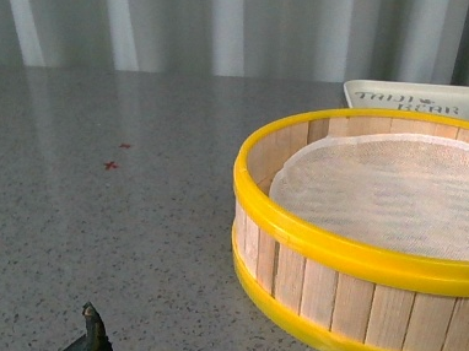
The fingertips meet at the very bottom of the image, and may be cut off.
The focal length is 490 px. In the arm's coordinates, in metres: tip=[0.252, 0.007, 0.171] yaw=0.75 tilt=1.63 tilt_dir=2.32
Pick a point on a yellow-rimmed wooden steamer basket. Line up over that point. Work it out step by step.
Yellow-rimmed wooden steamer basket: at (421, 246)
Going straight down, the gripper lands: below the image
Offset right in the image ≈ 0.085 m
Offset up in the image ≈ 0.175 m
Image right, in the arm's axes = (cos(yaw), sin(yaw)) = (cos(0.75), sin(0.75)) = (0.732, 0.682)
Image up, in the arm's axes = (-sin(yaw), cos(yaw)) = (-0.682, 0.732)
Move = offset right × image right + offset up × image up = 0.085 × (0.732, 0.682) + 0.175 × (-0.682, 0.732) = (-0.057, 0.186) m
Target = tip + move = (0.252, 0.007) + (-0.057, 0.186) = (0.195, 0.193) m
Length of the move = √((-0.057)² + 0.186²) = 0.195 m
Lined up already (within 0.02 m)? 0.195 ≥ 0.02, so no
